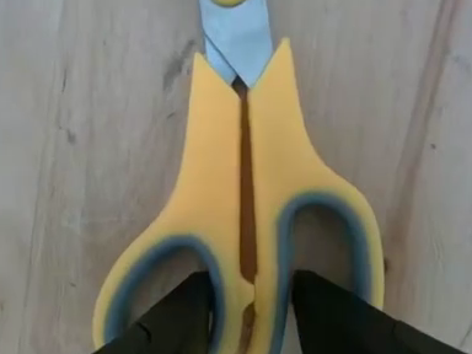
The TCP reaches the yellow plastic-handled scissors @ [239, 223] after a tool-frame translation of 0.4 cm left, 2.0 cm up and 0.6 cm back.
